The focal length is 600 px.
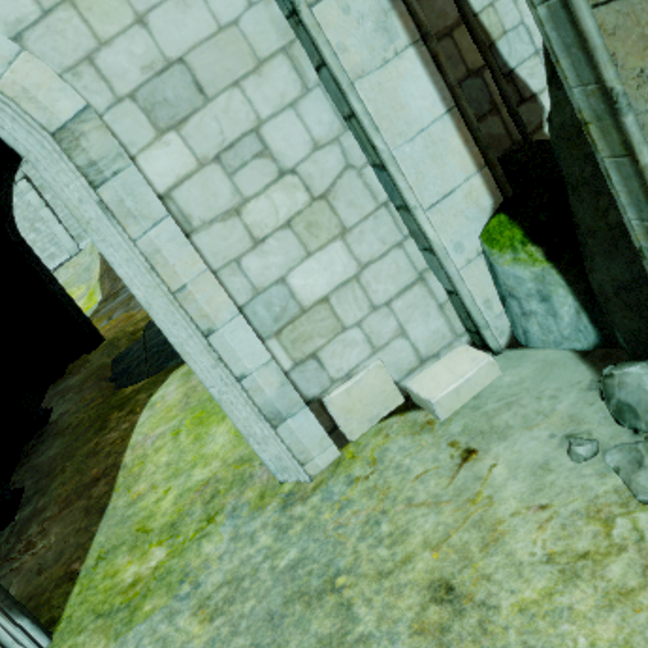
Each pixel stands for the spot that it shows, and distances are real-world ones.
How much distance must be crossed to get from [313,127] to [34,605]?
16.6ft

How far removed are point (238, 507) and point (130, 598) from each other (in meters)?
1.16

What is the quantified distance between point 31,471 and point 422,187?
7944 mm

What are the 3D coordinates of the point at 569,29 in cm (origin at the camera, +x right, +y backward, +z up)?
(88, -235, 108)

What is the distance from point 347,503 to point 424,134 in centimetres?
269

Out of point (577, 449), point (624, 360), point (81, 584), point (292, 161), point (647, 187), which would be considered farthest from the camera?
point (81, 584)

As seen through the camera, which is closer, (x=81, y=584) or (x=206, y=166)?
(x=206, y=166)

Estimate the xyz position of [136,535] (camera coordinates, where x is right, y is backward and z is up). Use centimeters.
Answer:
(-188, -578, -210)

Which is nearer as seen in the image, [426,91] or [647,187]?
[647,187]

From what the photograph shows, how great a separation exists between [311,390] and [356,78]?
7.66 ft

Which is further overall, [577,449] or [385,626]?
[577,449]

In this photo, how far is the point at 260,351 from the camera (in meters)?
4.58

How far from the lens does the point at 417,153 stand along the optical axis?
4.37 meters

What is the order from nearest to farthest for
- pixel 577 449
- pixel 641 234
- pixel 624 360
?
pixel 641 234
pixel 577 449
pixel 624 360

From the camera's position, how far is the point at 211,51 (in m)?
4.10

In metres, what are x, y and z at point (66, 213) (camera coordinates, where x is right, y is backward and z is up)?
(-16.67, -37.26, 7.12)

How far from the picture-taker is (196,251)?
4.36 m

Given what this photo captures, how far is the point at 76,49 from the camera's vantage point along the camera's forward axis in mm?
3826

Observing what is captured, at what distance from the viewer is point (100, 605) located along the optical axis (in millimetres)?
4977

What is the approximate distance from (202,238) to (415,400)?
2107 millimetres

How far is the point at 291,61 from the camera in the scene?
4.28 m

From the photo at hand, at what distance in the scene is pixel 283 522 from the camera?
4.68 m

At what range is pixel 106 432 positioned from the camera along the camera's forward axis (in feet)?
28.7
